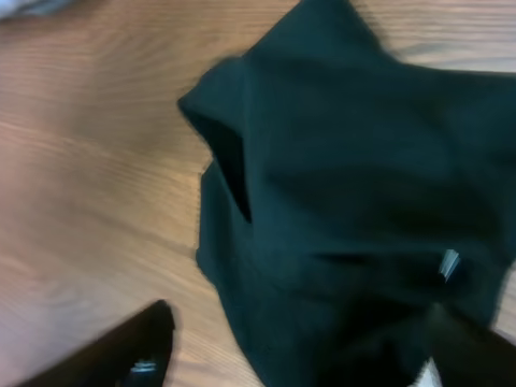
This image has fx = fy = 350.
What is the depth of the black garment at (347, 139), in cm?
23.7
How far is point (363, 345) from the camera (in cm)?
22.2
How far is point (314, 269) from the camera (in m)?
0.225
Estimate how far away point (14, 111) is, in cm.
44.9
